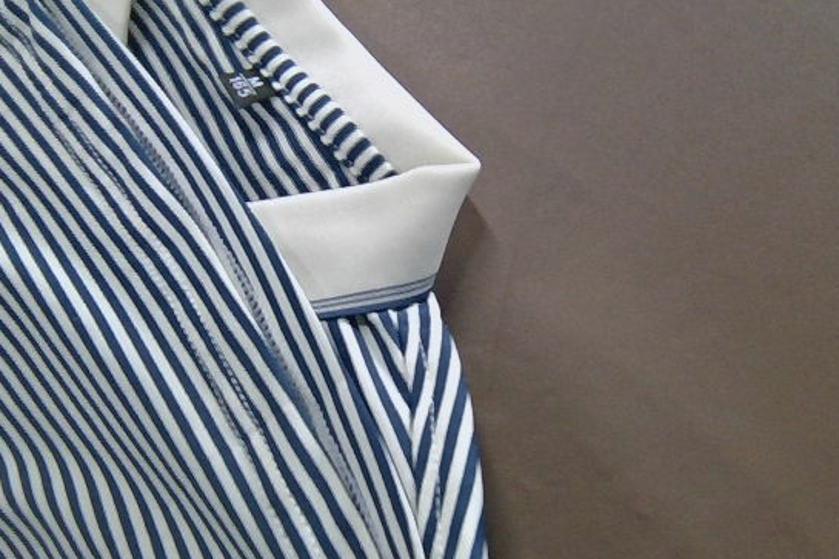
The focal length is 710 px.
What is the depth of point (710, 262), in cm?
21.2
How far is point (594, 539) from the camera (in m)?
0.21
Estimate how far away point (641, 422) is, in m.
0.21
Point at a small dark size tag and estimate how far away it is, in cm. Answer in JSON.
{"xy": [245, 87], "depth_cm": 23.1}
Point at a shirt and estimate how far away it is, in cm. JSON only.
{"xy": [188, 464], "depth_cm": 20.2}
